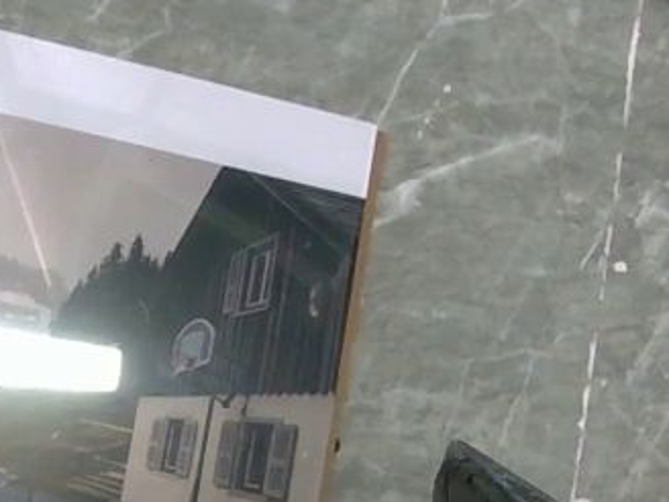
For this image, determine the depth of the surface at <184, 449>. 38.1 centimeters
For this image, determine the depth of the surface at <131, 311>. 38.7 centimeters
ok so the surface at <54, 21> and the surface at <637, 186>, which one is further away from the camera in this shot the surface at <637, 186>
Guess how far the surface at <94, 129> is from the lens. 40.0 centimeters
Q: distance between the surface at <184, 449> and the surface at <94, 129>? 15.1 centimeters
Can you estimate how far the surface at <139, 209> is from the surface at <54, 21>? 9.7 centimeters
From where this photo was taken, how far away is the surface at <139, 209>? 39.9 centimeters
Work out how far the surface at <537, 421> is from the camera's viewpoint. 44.1 centimeters
